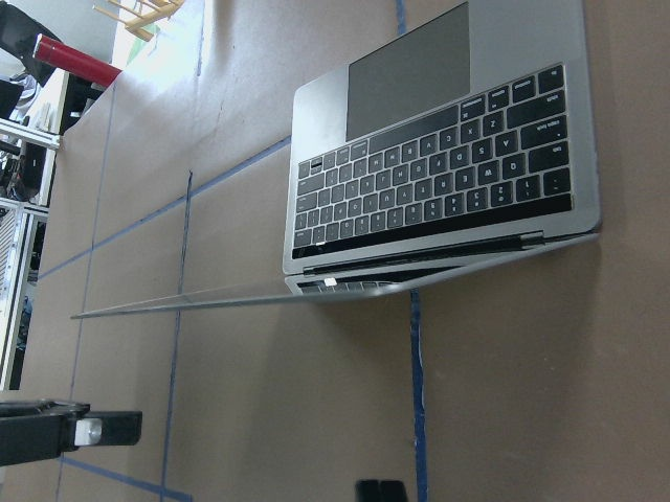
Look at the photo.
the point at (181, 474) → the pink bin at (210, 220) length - Not visible.
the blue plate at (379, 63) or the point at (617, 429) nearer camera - No blue plate in this image.
